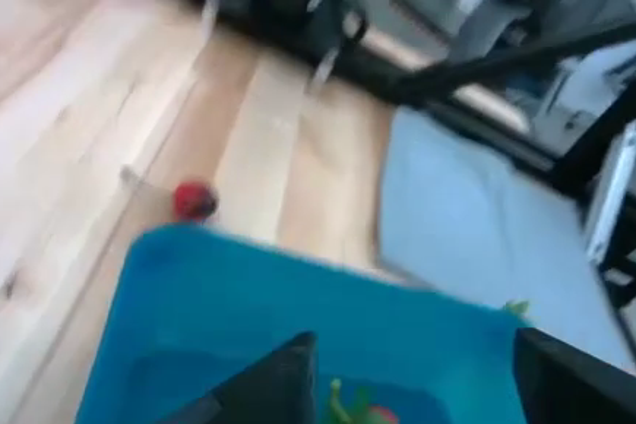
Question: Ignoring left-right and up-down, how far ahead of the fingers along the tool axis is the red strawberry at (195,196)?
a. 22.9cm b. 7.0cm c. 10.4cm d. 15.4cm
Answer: d.

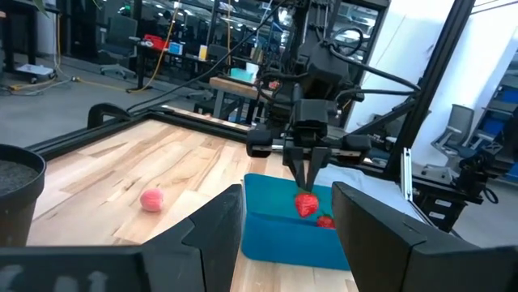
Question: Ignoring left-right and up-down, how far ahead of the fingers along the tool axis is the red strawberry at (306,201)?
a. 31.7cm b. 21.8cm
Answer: b.

